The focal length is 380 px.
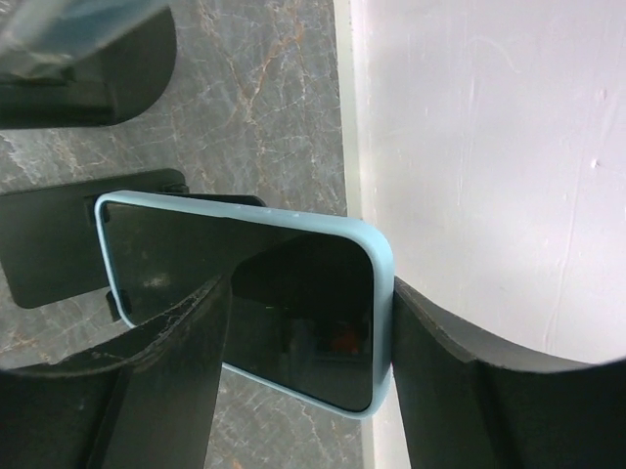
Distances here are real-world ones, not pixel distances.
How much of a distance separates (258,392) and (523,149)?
307 millimetres

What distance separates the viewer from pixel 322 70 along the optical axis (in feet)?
1.09

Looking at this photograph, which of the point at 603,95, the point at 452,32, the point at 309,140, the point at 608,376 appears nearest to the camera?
the point at 608,376

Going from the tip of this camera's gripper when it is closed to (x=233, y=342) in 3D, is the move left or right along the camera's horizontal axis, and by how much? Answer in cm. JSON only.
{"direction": "left", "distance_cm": 3.2}

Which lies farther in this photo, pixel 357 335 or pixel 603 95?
pixel 603 95

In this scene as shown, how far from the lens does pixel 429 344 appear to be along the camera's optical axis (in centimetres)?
9.4

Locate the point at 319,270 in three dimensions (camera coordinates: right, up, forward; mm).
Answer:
(3, -12, 132)

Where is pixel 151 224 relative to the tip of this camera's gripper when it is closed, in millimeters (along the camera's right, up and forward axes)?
(-70, 26, 23)

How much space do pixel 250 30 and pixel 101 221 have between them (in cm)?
18.6

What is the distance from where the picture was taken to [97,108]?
76mm

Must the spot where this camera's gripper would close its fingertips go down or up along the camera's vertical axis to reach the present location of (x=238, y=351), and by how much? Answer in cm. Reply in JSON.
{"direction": "down", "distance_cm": 3.0}

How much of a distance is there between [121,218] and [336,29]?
257 millimetres

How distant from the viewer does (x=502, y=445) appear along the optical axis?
0.06m

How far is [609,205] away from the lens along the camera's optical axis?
0.792ft

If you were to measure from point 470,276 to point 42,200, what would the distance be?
32.6 cm

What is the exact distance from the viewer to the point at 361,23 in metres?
0.34

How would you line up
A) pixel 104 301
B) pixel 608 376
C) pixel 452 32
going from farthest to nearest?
pixel 452 32, pixel 104 301, pixel 608 376

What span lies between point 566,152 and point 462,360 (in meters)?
0.24

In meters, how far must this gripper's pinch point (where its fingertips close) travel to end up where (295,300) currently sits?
0.009

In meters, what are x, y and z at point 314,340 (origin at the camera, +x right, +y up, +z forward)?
(0.001, -0.039, 0.143)

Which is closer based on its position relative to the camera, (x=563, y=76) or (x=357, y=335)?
(x=357, y=335)

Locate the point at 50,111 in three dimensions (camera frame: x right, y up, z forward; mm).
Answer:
(-50, 24, 72)

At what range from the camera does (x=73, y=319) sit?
0.826 feet

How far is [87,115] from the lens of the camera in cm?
7.6

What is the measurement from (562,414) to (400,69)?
335 millimetres

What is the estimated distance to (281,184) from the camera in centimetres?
33.2
